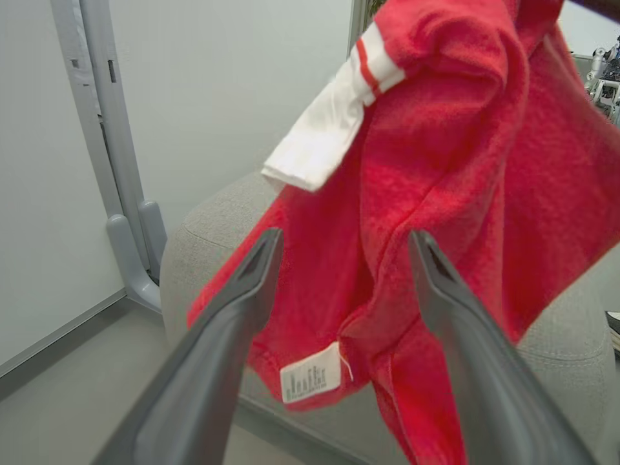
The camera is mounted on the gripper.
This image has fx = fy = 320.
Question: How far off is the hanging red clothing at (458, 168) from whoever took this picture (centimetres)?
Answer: It's 12.1 centimetres away.

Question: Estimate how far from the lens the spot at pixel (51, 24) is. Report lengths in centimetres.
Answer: Around 43.4 centimetres.

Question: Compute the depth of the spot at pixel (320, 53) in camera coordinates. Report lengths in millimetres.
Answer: Maybe 1062 millimetres.

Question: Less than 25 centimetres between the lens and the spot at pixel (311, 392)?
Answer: Yes

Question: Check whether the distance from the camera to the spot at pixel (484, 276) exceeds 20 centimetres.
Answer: No

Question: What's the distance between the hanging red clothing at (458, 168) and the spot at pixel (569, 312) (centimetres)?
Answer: Roughly 26.7 centimetres in a straight line.

